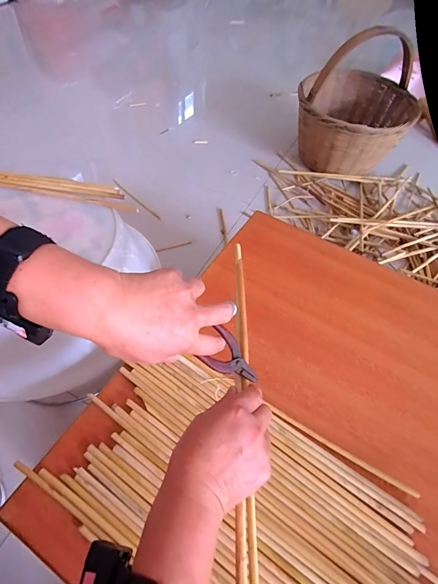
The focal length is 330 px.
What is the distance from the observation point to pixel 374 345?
58.1 centimetres

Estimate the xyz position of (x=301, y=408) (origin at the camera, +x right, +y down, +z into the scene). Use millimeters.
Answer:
(128, 180, 511)

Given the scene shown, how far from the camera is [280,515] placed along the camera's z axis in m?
0.42

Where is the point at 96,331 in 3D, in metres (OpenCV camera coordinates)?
(-0.096, 0.031, 0.260)

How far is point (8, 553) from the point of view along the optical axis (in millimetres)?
566

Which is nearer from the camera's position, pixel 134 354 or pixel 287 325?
pixel 134 354

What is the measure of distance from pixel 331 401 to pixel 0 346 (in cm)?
52.3

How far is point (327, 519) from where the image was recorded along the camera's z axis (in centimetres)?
42.1

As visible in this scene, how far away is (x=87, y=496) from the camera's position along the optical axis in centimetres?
42.1

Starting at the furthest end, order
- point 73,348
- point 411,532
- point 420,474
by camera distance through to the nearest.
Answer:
point 73,348 → point 420,474 → point 411,532

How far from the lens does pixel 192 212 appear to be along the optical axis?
44.15 inches

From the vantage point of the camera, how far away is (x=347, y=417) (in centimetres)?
50.7

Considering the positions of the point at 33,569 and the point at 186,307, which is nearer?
the point at 186,307

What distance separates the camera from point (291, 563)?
0.39 m

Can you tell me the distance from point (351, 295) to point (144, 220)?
0.67m

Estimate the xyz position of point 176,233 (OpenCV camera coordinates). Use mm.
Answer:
(-134, -188, 1056)

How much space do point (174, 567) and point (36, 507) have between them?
27.7 cm

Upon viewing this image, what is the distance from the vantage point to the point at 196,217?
110.0 cm

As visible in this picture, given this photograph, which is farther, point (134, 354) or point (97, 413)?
point (97, 413)

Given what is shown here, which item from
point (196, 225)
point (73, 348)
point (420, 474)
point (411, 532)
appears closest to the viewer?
point (411, 532)

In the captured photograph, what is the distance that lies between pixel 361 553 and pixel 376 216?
3.152 ft

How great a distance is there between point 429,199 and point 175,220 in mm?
951

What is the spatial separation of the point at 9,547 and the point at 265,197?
1146 millimetres
